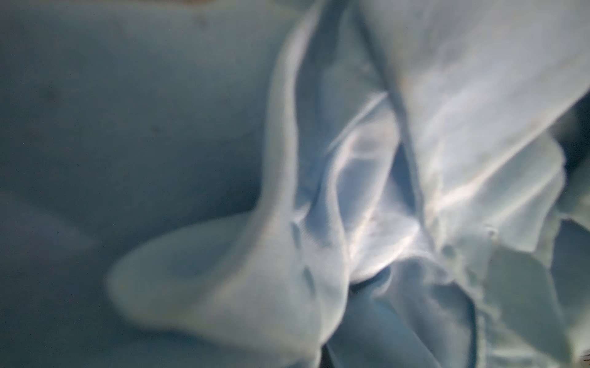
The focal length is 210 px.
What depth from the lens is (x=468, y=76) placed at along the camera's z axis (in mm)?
53

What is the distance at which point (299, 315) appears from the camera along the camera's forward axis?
68 mm

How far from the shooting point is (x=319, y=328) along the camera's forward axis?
2.94 inches

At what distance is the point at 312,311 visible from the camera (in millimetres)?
73

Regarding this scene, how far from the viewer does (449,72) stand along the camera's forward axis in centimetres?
5.2
